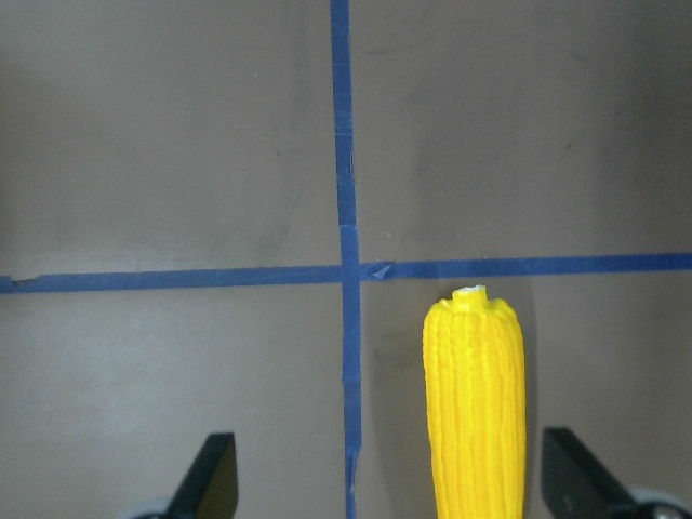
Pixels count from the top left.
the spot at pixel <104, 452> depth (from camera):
28.8 centimetres
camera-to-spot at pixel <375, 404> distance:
28.8 centimetres
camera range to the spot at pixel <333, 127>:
27.1 centimetres
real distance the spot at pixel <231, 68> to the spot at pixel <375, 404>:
20.2 centimetres
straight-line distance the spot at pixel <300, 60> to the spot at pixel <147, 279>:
14.6 centimetres
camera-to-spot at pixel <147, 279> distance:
27.9 centimetres
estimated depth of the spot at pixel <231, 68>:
26.8 centimetres
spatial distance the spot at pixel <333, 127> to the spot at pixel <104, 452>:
22.6 centimetres
